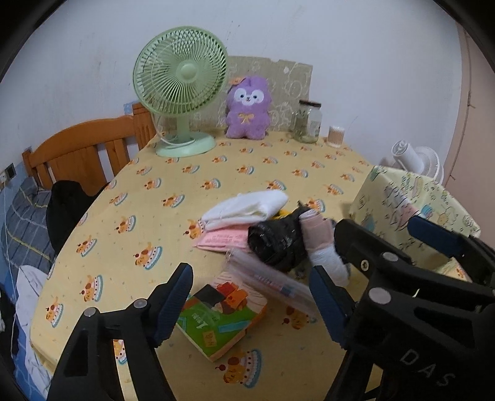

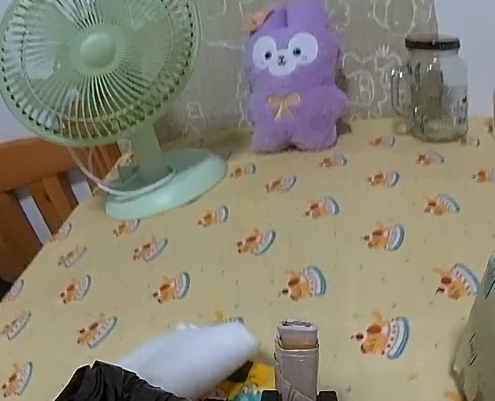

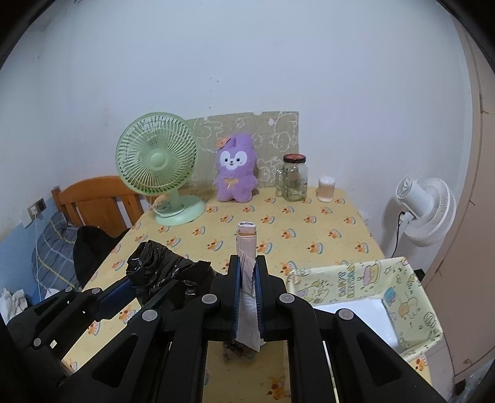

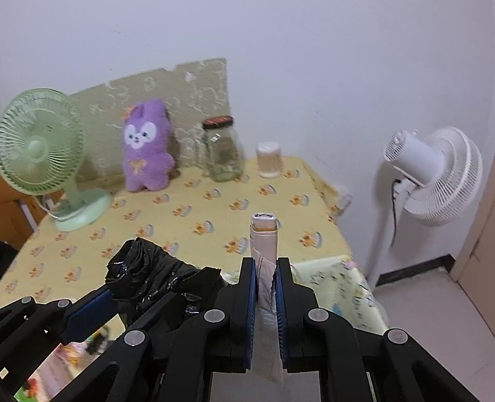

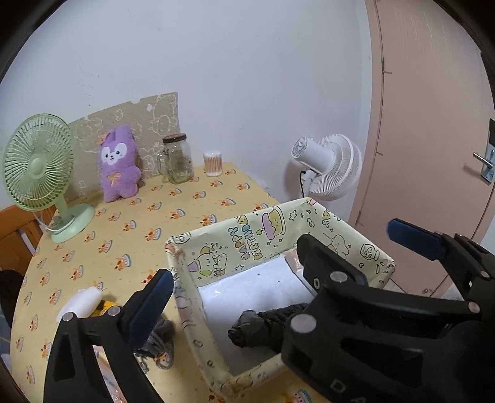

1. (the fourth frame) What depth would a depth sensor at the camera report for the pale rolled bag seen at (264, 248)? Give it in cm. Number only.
11.1
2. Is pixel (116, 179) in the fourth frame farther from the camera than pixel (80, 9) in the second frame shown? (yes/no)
yes
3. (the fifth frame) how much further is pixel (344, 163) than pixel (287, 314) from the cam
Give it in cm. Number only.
44.4
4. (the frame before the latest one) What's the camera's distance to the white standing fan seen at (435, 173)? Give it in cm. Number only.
52.5
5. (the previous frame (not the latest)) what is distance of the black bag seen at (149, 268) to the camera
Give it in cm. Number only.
12.5
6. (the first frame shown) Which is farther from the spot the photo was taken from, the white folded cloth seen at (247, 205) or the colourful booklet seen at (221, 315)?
white folded cloth
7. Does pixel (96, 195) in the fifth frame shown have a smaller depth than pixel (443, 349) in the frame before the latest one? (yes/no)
yes
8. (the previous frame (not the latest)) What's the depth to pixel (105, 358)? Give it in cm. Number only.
5.5
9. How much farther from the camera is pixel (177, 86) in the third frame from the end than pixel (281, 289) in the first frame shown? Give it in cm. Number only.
39.0
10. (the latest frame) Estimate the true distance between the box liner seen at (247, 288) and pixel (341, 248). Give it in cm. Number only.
13.1
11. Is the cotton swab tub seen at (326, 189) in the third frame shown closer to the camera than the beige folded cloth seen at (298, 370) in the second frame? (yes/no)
no
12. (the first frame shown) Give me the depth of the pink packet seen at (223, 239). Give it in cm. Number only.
21.3
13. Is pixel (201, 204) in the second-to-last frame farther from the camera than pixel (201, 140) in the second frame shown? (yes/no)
no
